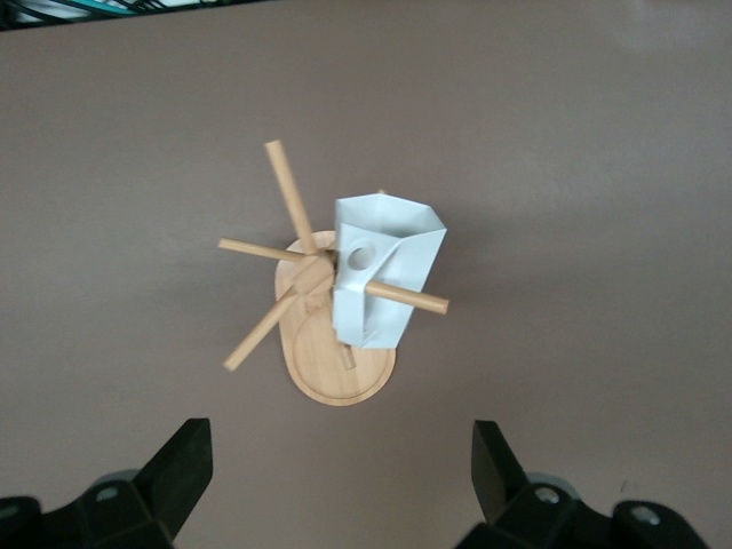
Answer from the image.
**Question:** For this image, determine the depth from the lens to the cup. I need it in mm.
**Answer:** I'd say 298mm.

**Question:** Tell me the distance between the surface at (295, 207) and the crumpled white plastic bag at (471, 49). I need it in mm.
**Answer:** This photo doesn't show any crumpled white plastic bag.

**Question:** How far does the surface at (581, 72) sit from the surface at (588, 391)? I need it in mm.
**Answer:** I get 412mm.

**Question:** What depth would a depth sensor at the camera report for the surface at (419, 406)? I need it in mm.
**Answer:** Estimated at 574mm.

